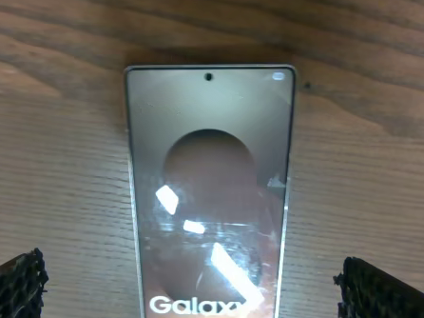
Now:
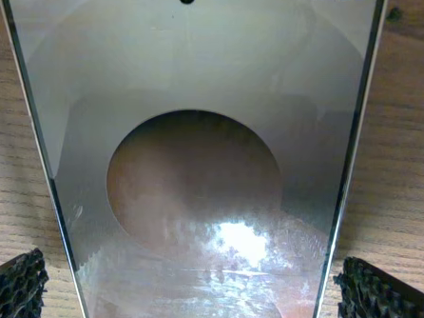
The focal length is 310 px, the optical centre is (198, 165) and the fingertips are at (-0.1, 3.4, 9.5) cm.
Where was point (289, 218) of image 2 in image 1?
[260, 188]
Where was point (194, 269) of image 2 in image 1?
[207, 222]
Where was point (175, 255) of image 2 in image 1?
[196, 213]
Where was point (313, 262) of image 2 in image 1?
[275, 216]
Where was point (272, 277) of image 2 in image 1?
[253, 227]
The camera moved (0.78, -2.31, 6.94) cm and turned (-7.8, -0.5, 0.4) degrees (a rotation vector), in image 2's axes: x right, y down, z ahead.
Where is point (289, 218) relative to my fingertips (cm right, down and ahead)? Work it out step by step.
In image 1: (260, 188)
Lens distortion: small
Without the rotation = (260, 188) rotated by (7.8, 0.5, -0.4) degrees = (263, 145)
Disparity in y = 145 - 218 = -73 px
Pixels from centre = 145 - 165 = -20 px
Depth = (focal length * move down - pixels from centre * move ahead) / disparity = (310 * (-2.31) - (-20) * 6.94) / (-73) = (-716.1 - (-138.8)) / (-73) = -577.3 / (-73) = 7.9 cm
Right of the camera = (x - centre x) * depth / focal length = (289 - 198) * 7.9 / 310 = 2.3 cm
Down from the camera = (y - centre y) * depth / focal length = (218 - 165) * 7.9 / 310 = 1.4 cm
Offset = (right, down, depth) - fingertips = (2.3, 1.4, 7.9) - (-0.1, 3.4, 9.5) = (2.4, -2.0, -1.6) cm
Would closing now pinch that exact spot? no
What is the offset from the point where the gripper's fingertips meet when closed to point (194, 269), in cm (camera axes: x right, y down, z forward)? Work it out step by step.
In image 1: (207, 222)
Lens distortion: small
Without the rotation = (207, 222) rotated by (7.8, 0.5, -0.4) degrees = (210, 179)
Disparity in y = 179 - 269 = -90 px
Pixels from centre = 179 - 165 = 14 px
Depth = (focal length * move down - pixels from centre * move ahead) / disparity = (310 * (-2.31) - 14 * 6.94) / (-90) = (-716.1 - 97.16) / (-90) = -813.26 / (-90) = 9.0 cm
Right of the camera = (x - centre x) * depth / focal length = (194 - 198) * 9.0 / 310 = -0.1 cm
Down from the camera = (y - centre y) * depth / focal length = (269 - 165) * 9.0 / 310 = 3.0 cm
Offset = (right, down, depth) - fingertips = (-0.1, 3.0, 9.0) - (-0.1, 3.4, 9.5) = (0.0, -0.4, -0.5) cm
Would closing now pinch that exact spot? yes
